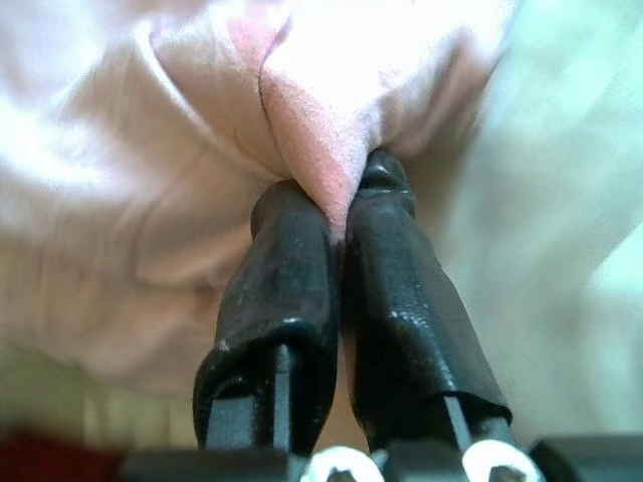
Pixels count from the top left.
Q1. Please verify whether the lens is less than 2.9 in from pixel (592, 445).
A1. yep

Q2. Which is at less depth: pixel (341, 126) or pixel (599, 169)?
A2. pixel (341, 126)

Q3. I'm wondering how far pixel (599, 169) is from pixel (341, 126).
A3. ~3.3 in

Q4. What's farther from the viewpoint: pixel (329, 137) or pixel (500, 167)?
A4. pixel (500, 167)

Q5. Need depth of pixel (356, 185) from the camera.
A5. ~2.9 in

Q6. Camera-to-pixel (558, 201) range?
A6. ~4.4 in

